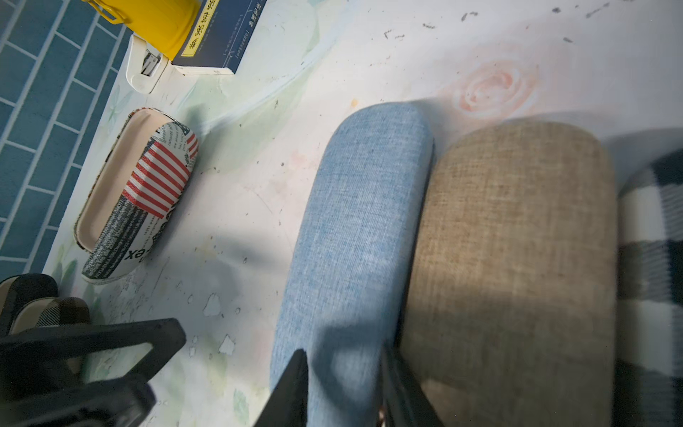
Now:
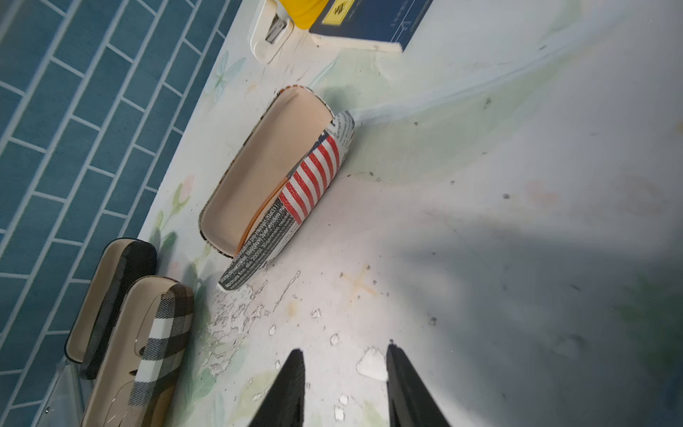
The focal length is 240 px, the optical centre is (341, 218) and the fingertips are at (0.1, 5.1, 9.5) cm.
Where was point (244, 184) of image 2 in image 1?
[114, 195]
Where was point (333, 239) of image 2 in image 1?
[191, 224]
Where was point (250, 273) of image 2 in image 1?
[114, 261]
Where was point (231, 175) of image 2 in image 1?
[99, 188]
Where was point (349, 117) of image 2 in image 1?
[178, 126]
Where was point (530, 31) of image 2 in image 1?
[298, 53]
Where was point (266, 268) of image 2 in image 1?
[142, 261]
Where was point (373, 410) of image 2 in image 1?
[212, 338]
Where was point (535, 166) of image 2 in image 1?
[296, 140]
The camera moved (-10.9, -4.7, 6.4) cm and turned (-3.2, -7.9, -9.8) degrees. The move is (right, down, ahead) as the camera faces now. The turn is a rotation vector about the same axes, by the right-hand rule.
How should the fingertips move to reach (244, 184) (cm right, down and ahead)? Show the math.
Same point in image 1: (114, 195)
Lens distortion: small
With the camera's turn undone = (114, 195) rotated by (3.2, 7.9, 9.8) degrees = (175, 153)
Disparity in x = 175 − 244 = -69 px
Pixels from centre = 175 − 341 = -166 px
Depth = (focal length × move right − pixels from centre × move ahead) ÷ disparity = (240 × (-10.9) − (-166) × 6.4) ÷ (-69) = (-2616 − (-1062.4)) ÷ (-69) = -1553.6 ÷ (-69) = 22.5 cm
Right of the camera ≈ -9.2 cm
Down from the camera ≈ -3.0 cm
Offset = (right, down, depth) − fingertips = (-9.2, -3.0, 22.5) − (0.1, 5.1, 9.5) = (-9.3, -8.1, 13.0) cm
Would closing now pinch that exact spot? no
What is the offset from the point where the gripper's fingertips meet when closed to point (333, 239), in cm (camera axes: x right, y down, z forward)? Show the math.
Same point in image 1: (191, 224)
Lens distortion: small
With the camera's turn undone = (191, 224) rotated by (3.2, 7.9, 9.8) degrees = (235, 190)
Disparity in x = 235 − 333 = -98 px
Pixels from centre = 235 − 341 = -106 px
Depth = (focal length × move right − pixels from centre × move ahead) ÷ disparity = (240 × (-10.9) − (-106) × 6.4) ÷ (-98) = (-2616 − (-678.4)) ÷ (-98) = -1937.6 ÷ (-98) = 19.8 cm
Right of the camera = (x − centre x) × depth ÷ focal length = (333 − 341) × 19.8 ÷ 240 = -0.7 cm
Down from the camera = (y − centre y) × depth ÷ focal length = (239 − 218) × 19.8 ÷ 240 = 1.7 cm
Offset = (right, down, depth) − fingertips = (-0.7, 1.7, 19.8) − (0.1, 5.1, 9.5) = (-0.8, -3.4, 10.3) cm
Would closing now pinch that exact spot? no
